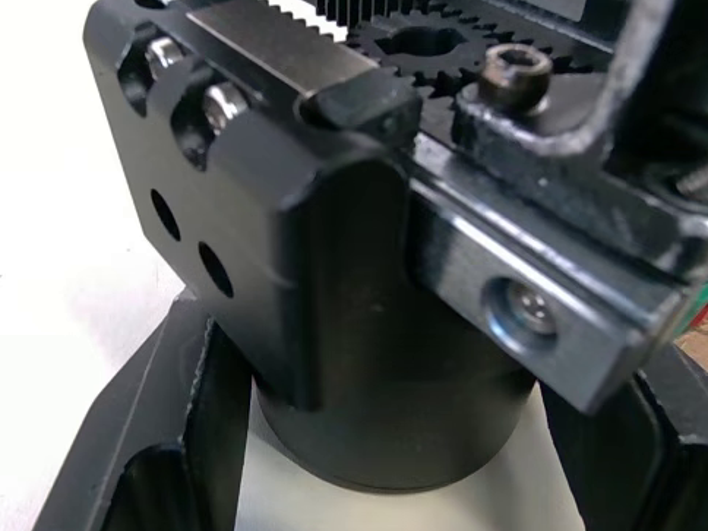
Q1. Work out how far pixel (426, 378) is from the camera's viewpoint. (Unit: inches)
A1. 2.7 inches

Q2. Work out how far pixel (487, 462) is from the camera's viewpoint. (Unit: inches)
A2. 3.7 inches

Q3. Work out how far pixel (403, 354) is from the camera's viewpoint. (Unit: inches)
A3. 2.5 inches

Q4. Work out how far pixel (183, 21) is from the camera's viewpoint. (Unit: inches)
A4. 2.4 inches

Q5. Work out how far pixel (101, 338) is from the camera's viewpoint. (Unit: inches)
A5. 4.2 inches

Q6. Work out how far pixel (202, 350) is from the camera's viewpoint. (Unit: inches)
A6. 2.7 inches

